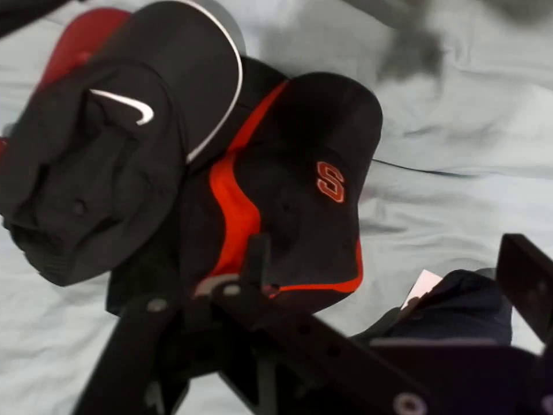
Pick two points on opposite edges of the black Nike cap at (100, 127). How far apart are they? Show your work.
Real size ≈ 13.5 cm
Endpoints: (40, 89), (181, 179)
Size in the image = √((181 − 40)² + (179 − 89)²) = 167 px
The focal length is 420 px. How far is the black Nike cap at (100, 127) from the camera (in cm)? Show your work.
Distance = focal length × real size ÷ size in the image = 420 × 13.5 ÷ 167 = 34.0 cm
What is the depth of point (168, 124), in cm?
36.0
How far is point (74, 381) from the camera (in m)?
0.530
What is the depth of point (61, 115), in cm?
34.6
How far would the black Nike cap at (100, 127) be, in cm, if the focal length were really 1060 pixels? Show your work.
Distance = focal length × real size ÷ size in the image = 1060 × 13.5 ÷ 167 = 85.7 cm
